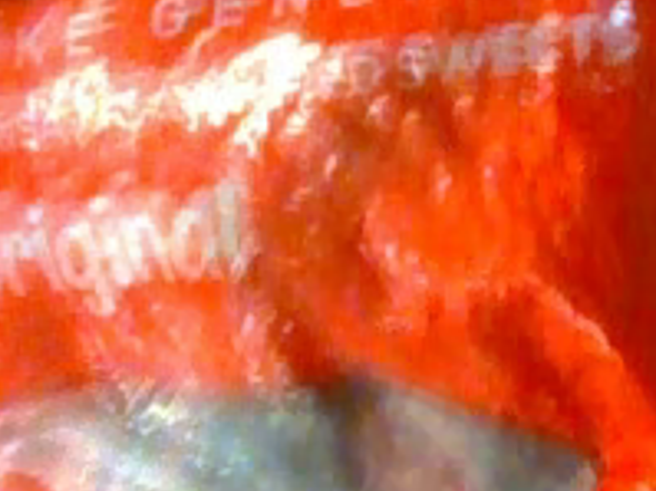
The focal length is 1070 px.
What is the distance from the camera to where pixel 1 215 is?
129mm

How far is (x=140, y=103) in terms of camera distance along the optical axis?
4.65 inches

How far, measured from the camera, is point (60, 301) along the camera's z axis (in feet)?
0.425

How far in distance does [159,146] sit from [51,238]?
0.060ft

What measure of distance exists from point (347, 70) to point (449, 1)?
1.3 centimetres

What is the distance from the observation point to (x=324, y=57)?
0.111 meters

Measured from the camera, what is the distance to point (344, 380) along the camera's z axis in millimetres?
117

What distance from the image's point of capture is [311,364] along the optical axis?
118mm

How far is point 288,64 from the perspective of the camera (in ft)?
0.367

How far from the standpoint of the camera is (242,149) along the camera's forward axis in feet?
0.379

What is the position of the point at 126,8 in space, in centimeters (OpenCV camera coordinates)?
(-2.1, -2.5, 11.9)

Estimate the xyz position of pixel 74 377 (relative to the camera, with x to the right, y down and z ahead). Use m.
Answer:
(-0.029, 0.015, 0.132)

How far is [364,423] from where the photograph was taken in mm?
116

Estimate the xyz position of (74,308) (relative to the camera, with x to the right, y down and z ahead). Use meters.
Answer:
(-0.028, 0.007, 0.129)
